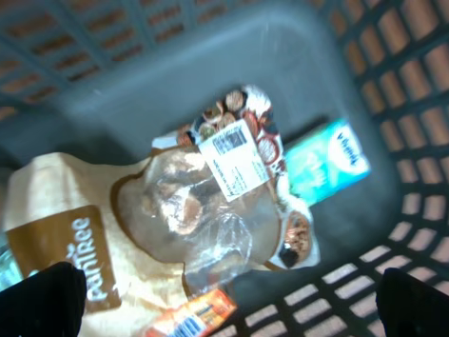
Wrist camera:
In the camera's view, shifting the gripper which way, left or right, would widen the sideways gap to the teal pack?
left
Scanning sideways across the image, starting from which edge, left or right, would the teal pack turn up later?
left
